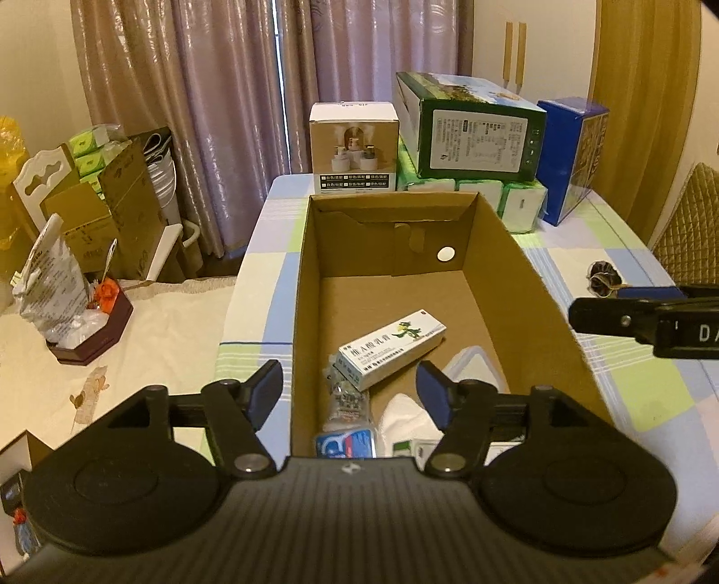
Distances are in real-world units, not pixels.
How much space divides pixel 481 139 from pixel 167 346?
80.2 centimetres

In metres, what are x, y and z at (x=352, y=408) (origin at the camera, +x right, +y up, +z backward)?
(0.002, -0.117, -0.306)

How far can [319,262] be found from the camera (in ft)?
1.510

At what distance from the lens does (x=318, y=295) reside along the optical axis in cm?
43.8

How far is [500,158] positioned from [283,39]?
1.153 metres

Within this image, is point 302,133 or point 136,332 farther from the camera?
point 302,133

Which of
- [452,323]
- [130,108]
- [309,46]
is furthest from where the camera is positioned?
[130,108]

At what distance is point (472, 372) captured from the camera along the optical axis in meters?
0.300

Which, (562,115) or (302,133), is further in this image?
(302,133)

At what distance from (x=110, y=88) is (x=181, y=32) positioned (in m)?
0.511

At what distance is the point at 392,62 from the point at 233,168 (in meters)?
0.904

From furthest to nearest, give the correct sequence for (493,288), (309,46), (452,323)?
(309,46), (452,323), (493,288)

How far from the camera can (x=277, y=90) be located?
50.14 inches

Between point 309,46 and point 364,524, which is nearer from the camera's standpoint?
point 364,524

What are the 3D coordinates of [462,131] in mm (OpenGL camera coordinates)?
(165, 227, -439)

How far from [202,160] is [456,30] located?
4.370ft

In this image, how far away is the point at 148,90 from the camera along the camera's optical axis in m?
1.186

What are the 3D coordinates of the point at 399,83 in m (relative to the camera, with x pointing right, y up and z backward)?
(0.095, 0.396, -0.569)

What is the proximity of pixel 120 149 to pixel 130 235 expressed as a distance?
35.5 cm

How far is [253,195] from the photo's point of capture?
64.45 inches

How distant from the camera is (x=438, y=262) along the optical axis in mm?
469

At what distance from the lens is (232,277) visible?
0.916 meters

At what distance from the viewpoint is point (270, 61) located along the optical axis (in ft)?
3.832
